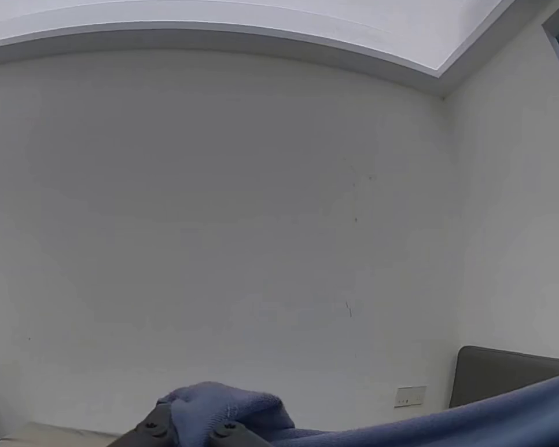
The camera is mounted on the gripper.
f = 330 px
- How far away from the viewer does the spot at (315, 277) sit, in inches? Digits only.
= 55.0
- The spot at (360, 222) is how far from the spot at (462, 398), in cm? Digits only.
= 99.5
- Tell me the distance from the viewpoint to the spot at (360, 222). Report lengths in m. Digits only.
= 1.505
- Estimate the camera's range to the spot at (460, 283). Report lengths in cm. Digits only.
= 158.2
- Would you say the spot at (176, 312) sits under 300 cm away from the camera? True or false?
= True.
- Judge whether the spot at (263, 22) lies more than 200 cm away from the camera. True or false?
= False.
